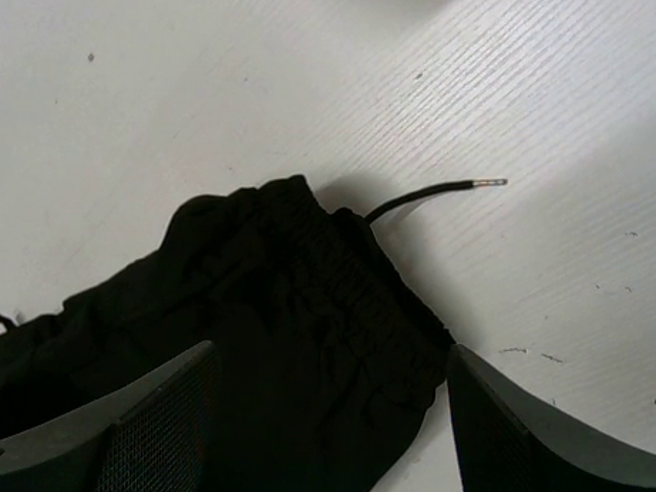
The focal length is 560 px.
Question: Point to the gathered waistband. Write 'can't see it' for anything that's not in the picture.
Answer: 362,296

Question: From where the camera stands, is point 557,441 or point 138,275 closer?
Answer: Point 557,441

